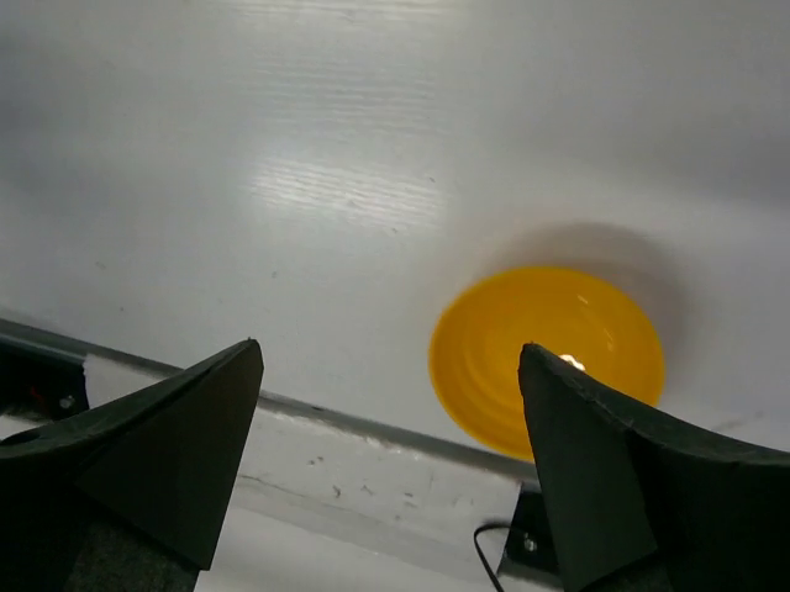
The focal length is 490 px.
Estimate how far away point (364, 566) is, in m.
0.470
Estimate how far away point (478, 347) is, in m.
0.307
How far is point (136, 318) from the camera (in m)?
0.414
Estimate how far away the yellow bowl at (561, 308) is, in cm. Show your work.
Physical size ≈ 12.3 cm
Edges: (439, 400), (640, 310)
Size in pixels = √((640 − 439)² + (400 − 310)²) = 220 px
Depth = focal length × physical size ÷ size in pixels = 490 × 12.3 ÷ 220 = 27.4 cm
